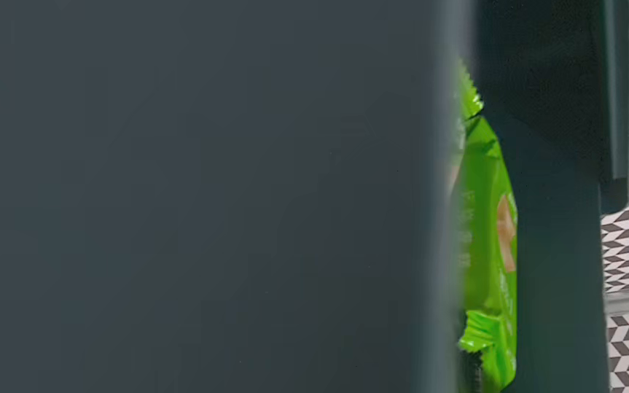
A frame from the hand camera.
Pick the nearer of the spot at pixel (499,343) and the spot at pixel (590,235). the spot at pixel (499,343)
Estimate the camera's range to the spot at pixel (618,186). around 18.2 cm
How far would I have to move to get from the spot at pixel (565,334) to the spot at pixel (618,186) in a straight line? around 5.9 cm
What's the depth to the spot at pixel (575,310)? around 17.3 cm
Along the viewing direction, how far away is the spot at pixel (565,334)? around 17.1 cm
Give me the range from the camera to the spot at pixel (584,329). around 16.9 cm
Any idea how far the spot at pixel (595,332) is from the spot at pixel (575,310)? around 1.0 cm
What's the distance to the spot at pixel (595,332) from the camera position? around 16.6 cm
